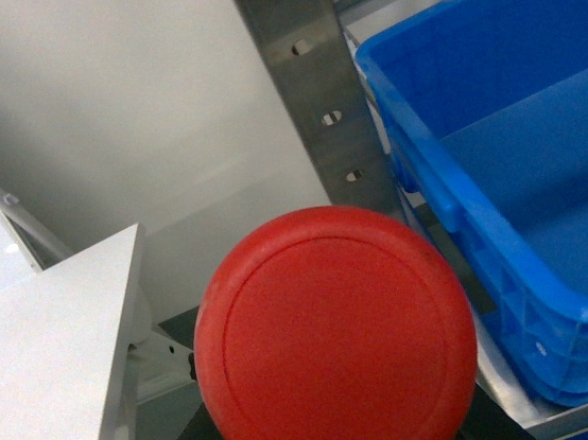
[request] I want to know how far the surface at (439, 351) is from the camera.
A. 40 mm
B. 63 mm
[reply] B
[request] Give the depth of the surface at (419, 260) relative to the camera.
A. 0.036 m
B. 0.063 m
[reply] B
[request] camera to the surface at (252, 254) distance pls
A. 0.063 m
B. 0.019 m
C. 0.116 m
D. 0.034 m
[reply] A
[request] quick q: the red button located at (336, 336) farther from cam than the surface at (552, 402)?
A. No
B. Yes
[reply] A
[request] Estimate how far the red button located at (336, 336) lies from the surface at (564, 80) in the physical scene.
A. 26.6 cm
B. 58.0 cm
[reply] B
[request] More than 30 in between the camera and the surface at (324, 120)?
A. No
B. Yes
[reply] A
